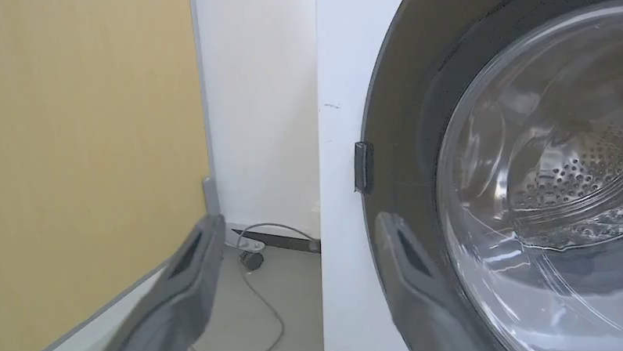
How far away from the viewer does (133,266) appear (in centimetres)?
94.2

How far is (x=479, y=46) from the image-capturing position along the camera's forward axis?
37.9cm

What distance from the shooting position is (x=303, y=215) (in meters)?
1.168

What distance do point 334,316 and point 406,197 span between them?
23.4 centimetres

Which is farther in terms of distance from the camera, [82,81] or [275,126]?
[275,126]

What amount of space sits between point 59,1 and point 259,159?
1.983ft

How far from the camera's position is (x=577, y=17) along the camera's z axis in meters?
0.354

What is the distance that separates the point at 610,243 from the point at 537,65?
234 mm

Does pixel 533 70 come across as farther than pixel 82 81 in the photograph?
No

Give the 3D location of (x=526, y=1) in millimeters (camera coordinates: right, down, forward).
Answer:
(192, -156, 348)

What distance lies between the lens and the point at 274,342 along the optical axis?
834mm

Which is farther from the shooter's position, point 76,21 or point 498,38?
point 76,21

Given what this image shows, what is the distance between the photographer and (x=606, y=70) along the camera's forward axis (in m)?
0.383

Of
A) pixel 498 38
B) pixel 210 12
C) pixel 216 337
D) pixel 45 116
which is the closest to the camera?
pixel 498 38

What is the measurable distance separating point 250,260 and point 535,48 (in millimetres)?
931

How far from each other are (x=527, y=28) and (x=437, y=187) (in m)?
0.185

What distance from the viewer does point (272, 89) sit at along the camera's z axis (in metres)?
1.057

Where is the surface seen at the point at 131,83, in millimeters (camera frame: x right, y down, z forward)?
(-408, -207, 873)

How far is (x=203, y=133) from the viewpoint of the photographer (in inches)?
44.82

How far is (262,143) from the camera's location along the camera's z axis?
1125 mm

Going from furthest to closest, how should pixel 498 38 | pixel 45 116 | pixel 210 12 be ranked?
pixel 210 12
pixel 45 116
pixel 498 38

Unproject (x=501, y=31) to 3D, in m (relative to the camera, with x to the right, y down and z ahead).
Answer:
(0.180, -0.137, 0.371)

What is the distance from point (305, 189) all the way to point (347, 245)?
62.3cm
